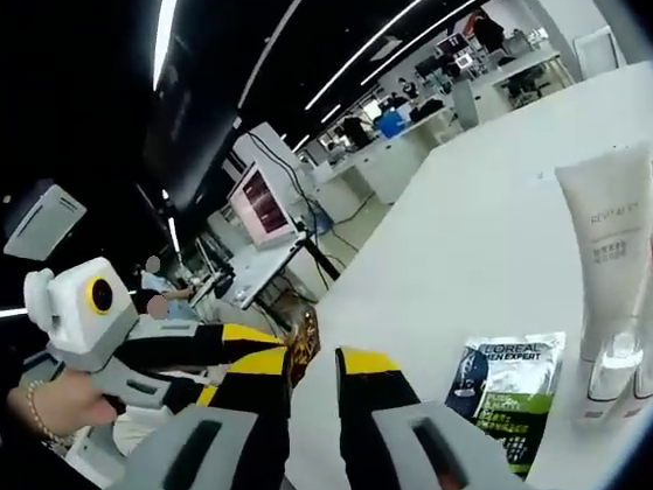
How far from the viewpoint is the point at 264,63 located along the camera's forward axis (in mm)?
2784

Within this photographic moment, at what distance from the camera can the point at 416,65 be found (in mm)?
3891

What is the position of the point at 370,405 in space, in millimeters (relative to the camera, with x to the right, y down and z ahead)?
(15, 52, 67)

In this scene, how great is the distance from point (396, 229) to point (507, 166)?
0.338 m

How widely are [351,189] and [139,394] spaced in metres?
3.833

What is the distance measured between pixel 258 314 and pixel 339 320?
1391 mm

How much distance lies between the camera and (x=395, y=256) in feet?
1.730

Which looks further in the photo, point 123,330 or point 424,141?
point 424,141

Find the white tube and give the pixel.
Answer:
(605, 268)

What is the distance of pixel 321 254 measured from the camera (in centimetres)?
87.3

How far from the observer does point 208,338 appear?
6.26 inches

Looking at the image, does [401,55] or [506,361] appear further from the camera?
[401,55]

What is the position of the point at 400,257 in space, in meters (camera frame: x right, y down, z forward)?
(0.156, 0.026, 0.507)

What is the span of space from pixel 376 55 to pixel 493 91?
152.09 inches

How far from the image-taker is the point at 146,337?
0.145 metres

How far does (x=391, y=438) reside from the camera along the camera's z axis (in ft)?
0.162

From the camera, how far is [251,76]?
2.759 metres
